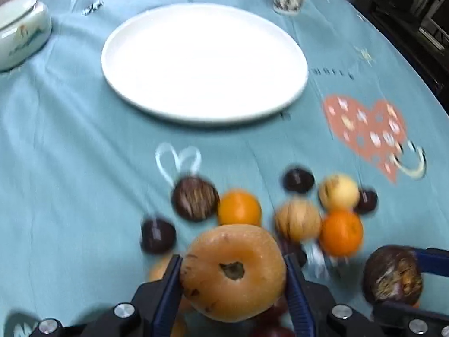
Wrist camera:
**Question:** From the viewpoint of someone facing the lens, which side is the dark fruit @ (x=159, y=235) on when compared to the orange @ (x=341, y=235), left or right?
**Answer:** Right

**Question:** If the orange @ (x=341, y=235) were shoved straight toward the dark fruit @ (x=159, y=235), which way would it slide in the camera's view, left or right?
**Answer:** Left

